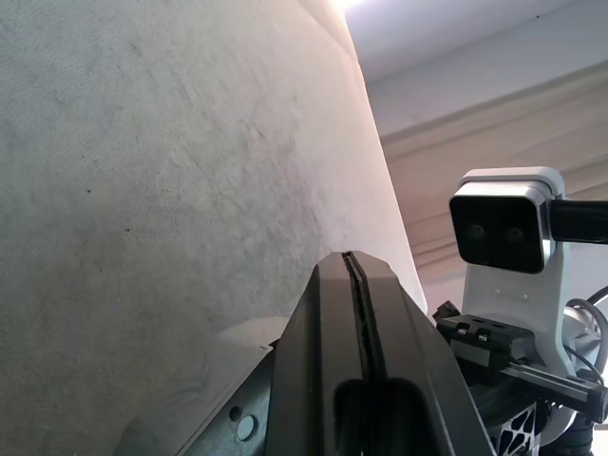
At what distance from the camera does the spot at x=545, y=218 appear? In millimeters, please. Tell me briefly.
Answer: 155 mm or so.
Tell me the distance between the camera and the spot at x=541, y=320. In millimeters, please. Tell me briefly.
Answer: 170 mm from the camera.
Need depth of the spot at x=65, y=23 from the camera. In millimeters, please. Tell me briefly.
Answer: The spot at x=65, y=23 sits about 110 mm away.
